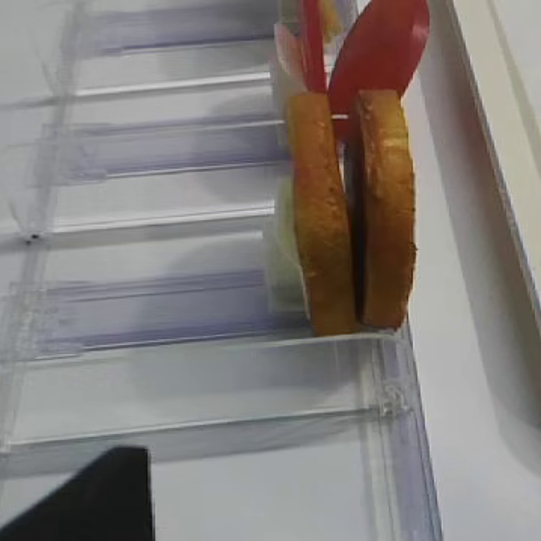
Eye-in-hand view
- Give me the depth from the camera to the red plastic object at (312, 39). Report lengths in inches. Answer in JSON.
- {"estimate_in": 13.4}
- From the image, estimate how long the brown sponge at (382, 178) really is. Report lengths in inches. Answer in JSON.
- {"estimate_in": 3.5}
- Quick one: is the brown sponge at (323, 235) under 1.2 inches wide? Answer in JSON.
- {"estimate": true}
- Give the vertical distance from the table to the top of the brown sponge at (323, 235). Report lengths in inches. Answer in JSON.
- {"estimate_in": 4.0}
